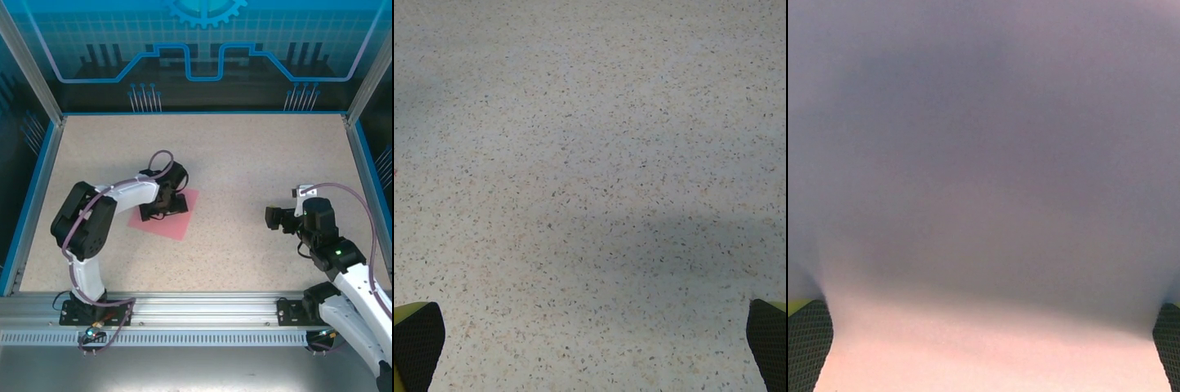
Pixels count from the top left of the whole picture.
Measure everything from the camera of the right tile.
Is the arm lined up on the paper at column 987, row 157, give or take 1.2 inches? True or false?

False

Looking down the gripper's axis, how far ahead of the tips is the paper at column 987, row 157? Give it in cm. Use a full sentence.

Along where the gripper points, the separation between its tips and the paper at column 987, row 157 is 0.8 centimeters.

